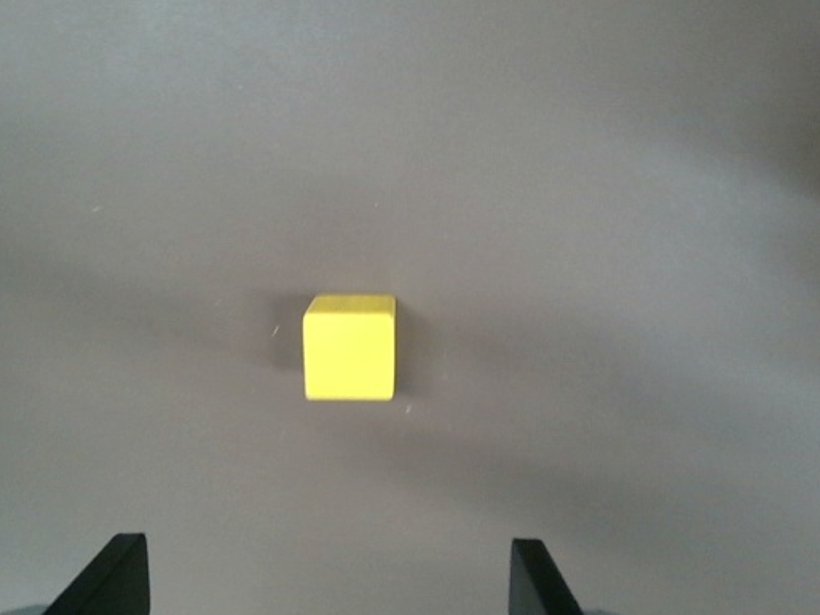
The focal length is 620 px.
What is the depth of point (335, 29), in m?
0.34
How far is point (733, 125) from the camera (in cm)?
34.3
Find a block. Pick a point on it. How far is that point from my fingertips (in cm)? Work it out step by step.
Where the fingertips would meet: at (335, 553), depth ≈ 16.4 cm
Block: at (348, 329), depth ≈ 33.2 cm
Ahead = object depth - fingertip depth = 33.2 - 16.4 = 16.8 cm
Right of the fingertips ≈ -0.4 cm
Down from the fingertips ≈ -5.9 cm
Straight-line distance = sqrt(ahead^2 + right^2 + down^2) = sqrt(16.8^2 + (-0.4)^2 + (-5.9)^2) = 17.8 cm
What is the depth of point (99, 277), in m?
0.38
